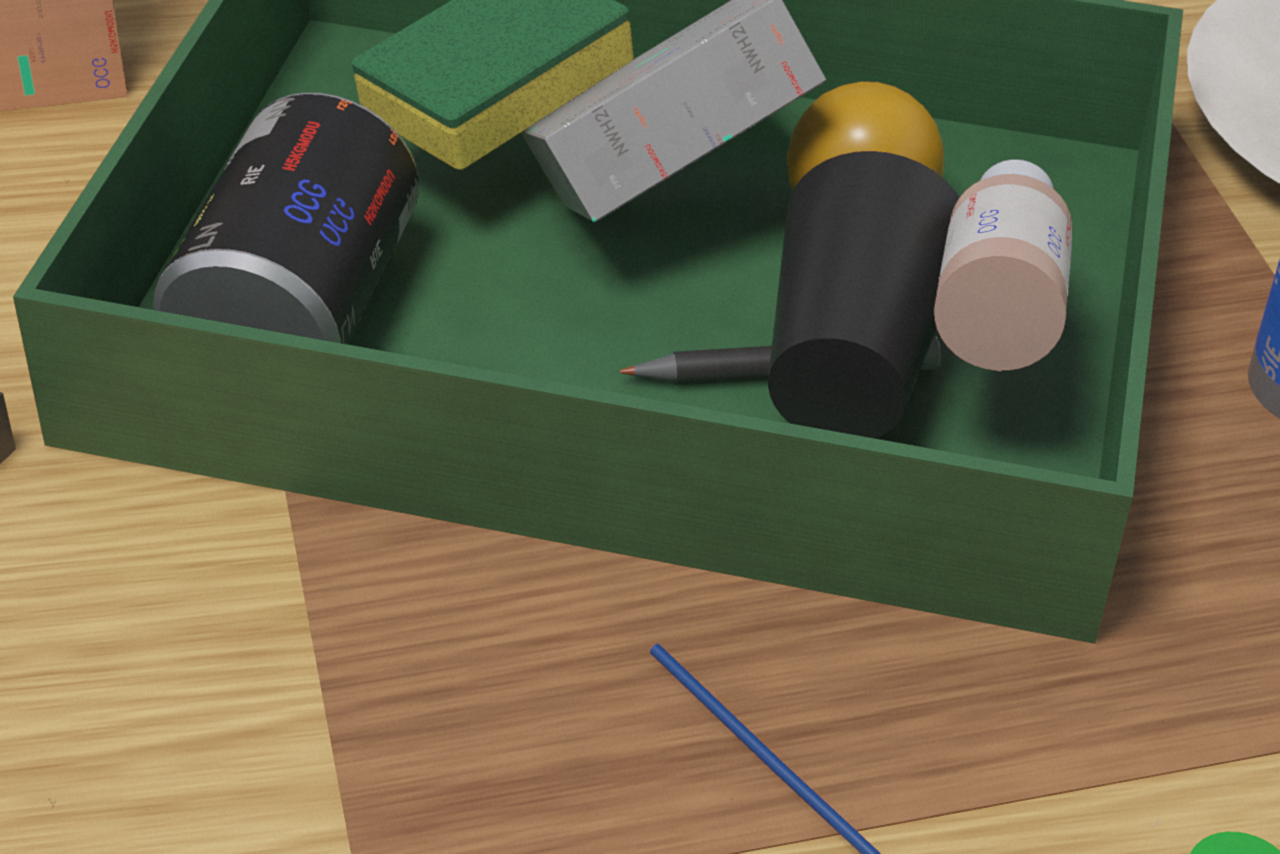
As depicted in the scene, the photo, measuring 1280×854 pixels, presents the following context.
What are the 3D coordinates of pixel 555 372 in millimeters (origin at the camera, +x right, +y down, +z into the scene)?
(-33, -22, 906)

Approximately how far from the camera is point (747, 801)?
2.500 ft

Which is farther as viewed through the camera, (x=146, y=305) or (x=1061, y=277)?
(x=146, y=305)

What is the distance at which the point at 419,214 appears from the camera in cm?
97.5

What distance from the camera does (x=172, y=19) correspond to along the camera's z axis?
108.2cm

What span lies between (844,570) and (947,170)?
10.14 inches

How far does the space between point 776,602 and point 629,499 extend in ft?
0.21

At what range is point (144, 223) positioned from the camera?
91.8 cm

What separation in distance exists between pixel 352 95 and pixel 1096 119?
0.33m

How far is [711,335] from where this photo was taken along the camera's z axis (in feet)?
3.03

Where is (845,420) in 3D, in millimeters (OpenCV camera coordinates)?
(77, -2, 853)

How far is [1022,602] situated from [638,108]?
0.25 meters

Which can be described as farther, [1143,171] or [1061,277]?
[1143,171]

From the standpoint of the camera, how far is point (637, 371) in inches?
35.29

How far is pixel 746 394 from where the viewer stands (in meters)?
0.90

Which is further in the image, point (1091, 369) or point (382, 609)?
point (1091, 369)

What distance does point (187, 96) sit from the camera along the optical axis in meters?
0.94
